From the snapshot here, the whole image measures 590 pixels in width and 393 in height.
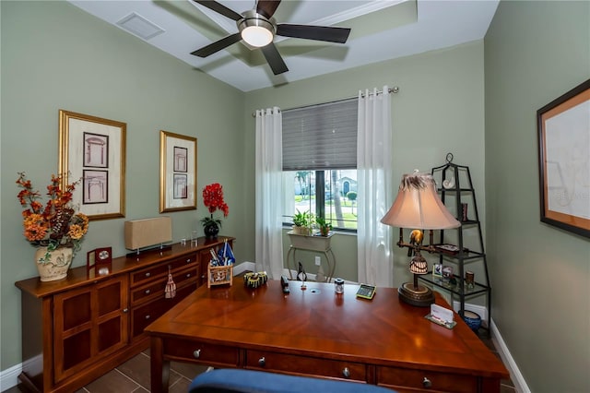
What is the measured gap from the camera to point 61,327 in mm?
1605

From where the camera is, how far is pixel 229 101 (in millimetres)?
3695

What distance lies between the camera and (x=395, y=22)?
2.36 meters

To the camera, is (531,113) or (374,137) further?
(374,137)

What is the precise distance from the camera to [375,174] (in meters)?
2.93

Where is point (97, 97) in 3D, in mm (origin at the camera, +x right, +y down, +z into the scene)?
(-1850, -927, 2209)

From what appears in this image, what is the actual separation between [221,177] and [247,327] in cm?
272

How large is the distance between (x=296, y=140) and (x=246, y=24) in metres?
2.04

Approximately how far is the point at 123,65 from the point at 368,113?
2751mm

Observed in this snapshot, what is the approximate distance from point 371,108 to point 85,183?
124 inches

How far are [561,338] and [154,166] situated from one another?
138 inches

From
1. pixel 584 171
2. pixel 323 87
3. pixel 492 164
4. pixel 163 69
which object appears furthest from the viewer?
pixel 323 87

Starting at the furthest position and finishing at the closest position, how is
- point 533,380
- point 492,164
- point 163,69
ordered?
point 163,69 > point 492,164 > point 533,380

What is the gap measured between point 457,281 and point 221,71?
3850 mm

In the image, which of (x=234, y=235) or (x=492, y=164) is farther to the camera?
(x=234, y=235)

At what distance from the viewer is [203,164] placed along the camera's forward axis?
10.8 ft

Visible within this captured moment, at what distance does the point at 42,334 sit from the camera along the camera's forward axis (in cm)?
154

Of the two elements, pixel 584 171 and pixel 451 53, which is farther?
pixel 451 53

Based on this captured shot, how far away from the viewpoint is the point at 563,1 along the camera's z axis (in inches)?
47.3

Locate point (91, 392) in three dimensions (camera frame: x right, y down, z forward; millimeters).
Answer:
(-1447, 1394, 1681)

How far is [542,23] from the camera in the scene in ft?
4.61

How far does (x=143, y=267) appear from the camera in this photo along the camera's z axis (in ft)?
6.88

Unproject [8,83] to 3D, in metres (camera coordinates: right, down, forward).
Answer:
(-2.09, -0.82, 1.72)
